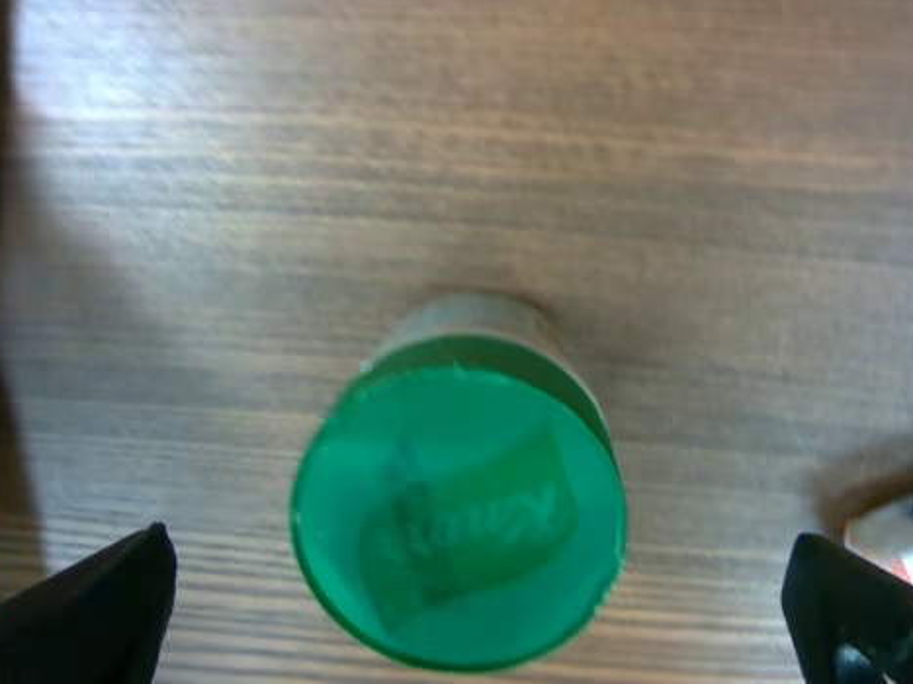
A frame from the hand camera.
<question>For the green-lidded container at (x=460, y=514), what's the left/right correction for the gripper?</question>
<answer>0.3 cm left</answer>
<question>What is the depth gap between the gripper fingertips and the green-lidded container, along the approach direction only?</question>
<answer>1.6 cm</answer>
